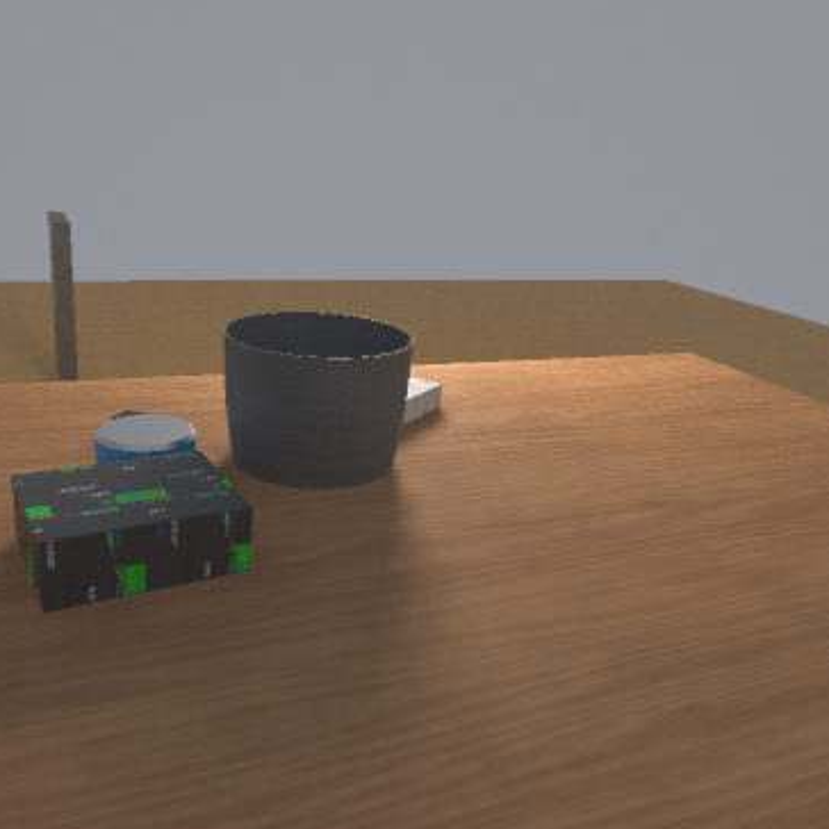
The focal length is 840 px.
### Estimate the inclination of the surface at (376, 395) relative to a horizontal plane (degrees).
88

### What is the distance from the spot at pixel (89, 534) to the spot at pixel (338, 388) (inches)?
10

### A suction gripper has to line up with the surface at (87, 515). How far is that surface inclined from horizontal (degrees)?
0

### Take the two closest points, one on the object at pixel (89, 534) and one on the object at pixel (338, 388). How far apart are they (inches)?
3

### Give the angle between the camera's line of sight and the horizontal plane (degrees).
19

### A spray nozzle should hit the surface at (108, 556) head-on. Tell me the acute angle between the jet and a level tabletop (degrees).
0

